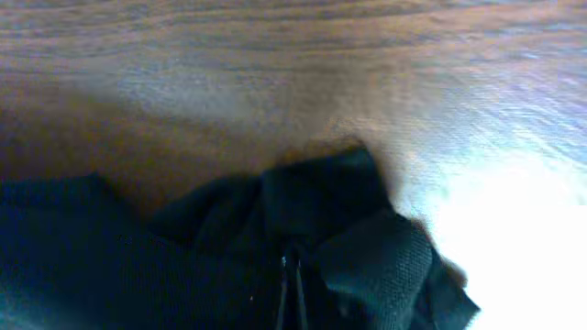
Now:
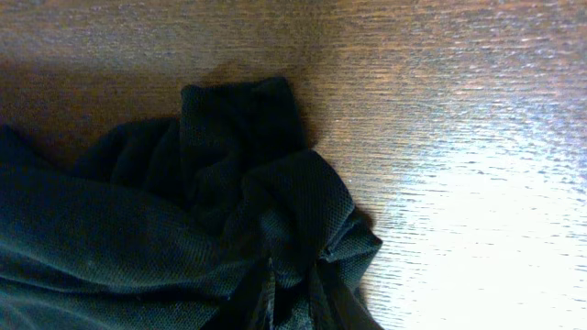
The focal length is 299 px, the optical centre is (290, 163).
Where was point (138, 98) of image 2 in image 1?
[239, 160]
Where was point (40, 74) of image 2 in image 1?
[144, 131]
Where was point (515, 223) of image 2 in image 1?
out of view
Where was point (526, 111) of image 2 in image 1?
out of view
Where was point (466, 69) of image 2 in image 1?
out of view
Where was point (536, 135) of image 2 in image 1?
out of view
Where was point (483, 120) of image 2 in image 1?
out of view
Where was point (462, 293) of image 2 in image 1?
out of view
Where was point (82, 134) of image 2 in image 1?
[173, 187]
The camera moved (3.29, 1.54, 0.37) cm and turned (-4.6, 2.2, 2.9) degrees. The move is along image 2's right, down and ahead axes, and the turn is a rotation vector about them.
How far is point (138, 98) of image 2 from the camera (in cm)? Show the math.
Same point in image 1: (239, 160)
Lens distortion: small
With the camera's turn undone = (239, 160) rotated by (4.6, -2.2, -2.9) degrees = (226, 139)
Shift in x = 226 - 138 = 88 px
Pixels from centre = 226 - 290 = -64 px
Depth = (focal length * move right - pixels from centre * move ahead) / shift = (299 * 3.29 - (-64) * 0.37) / 88 = (983.71 - (-23.68)) / 88 = 1007.39 / 88 = 11.4 cm
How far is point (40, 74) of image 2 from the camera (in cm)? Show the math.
Same point in image 1: (144, 131)
Lens distortion: small
With the camera's turn undone = (144, 131) rotated by (4.6, -2.2, -2.9) degrees = (126, 114)
Shift in x = 126 - 40 = 86 px
Pixels from centre = 126 - 290 = -164 px
Depth = (focal length * move right - pixels from centre * move ahead) / shift = (299 * 3.29 - (-164) * 0.37) / 86 = (983.71 - (-60.68)) / 86 = 1044.39 / 86 = 12.1 cm
